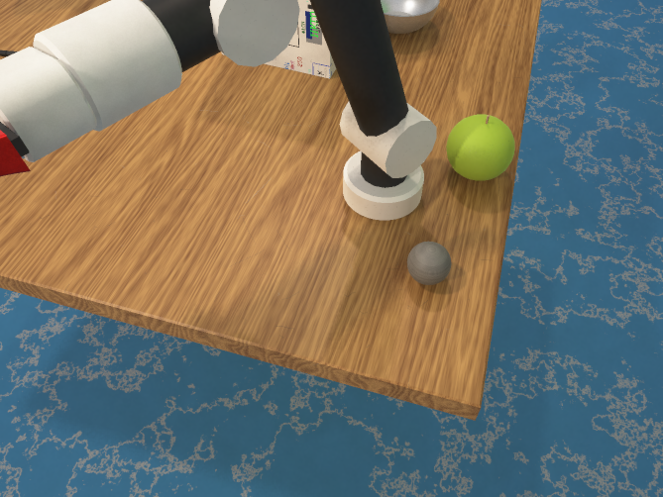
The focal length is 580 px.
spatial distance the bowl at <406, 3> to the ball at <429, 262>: 53 cm
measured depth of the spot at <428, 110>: 75 cm
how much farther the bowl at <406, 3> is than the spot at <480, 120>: 27 cm
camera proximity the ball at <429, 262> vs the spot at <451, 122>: the ball at <429, 262>
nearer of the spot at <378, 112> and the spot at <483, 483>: the spot at <378, 112>
